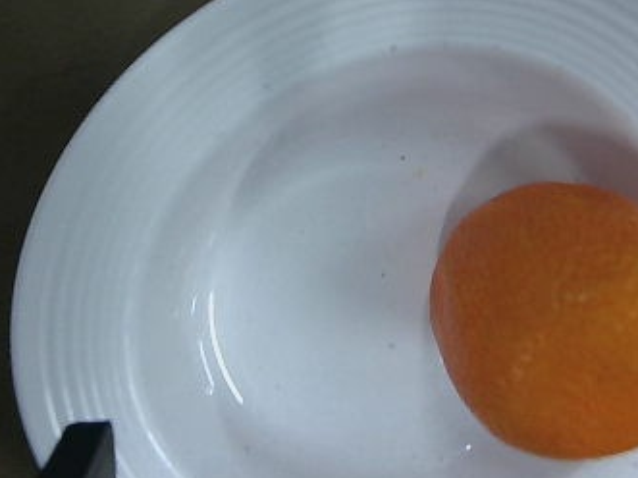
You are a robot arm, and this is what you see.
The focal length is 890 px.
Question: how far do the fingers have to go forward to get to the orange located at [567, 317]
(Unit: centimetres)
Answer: 6.0 centimetres

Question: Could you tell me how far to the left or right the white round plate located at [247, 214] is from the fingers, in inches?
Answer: 1.2 inches left

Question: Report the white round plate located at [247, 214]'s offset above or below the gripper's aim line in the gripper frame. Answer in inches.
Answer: 0.9 inches up

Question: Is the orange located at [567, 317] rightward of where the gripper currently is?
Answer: yes

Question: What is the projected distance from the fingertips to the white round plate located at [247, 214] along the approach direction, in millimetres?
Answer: 87 millimetres

